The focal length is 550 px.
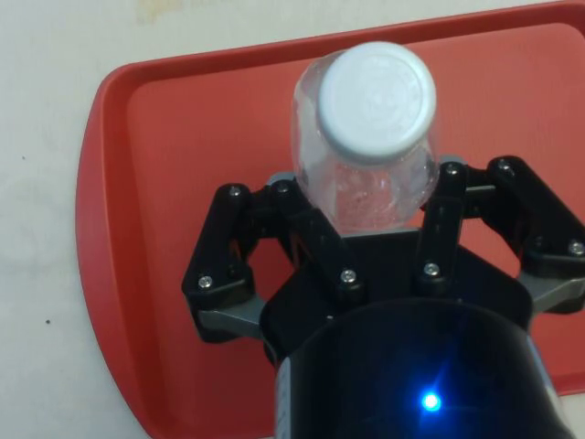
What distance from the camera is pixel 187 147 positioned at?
1.286 ft

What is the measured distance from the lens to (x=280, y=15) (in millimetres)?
391

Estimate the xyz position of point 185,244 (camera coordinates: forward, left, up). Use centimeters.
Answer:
(39.0, 7.7, -1.1)

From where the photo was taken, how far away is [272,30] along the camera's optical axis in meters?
0.391

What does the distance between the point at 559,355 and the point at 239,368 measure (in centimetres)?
22.0

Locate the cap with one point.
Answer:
[377,101]

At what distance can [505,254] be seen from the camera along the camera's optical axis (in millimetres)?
386

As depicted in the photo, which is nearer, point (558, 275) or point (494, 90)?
point (558, 275)

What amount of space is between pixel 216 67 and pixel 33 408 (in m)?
0.271

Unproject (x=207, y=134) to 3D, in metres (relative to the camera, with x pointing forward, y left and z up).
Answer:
(0.392, 0.061, 0.067)

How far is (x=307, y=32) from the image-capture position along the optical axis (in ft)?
1.280

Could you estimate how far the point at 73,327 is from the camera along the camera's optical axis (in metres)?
0.393

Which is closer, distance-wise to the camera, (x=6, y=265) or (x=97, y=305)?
(x=97, y=305)

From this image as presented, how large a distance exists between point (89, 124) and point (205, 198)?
0.091 m

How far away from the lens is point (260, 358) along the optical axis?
1.273ft

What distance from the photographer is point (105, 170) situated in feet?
1.223

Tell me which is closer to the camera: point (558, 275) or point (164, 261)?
point (558, 275)

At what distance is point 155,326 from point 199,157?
122mm
